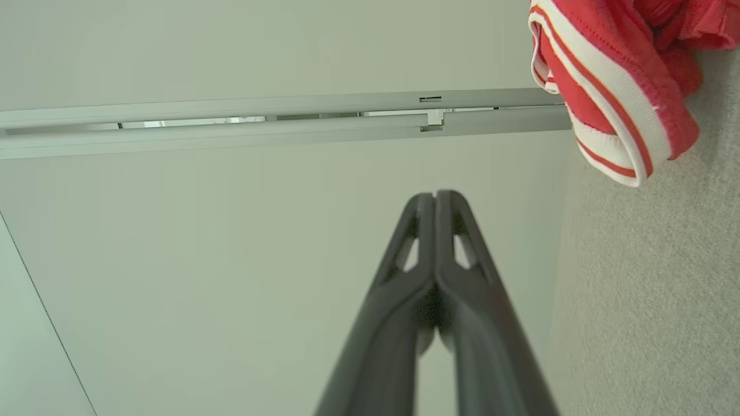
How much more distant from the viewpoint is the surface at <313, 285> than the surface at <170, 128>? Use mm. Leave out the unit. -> 108
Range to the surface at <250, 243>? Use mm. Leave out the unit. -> 673
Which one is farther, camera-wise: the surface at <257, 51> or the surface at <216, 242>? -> surface at <216, 242>
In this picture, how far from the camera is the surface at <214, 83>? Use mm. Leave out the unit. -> 567
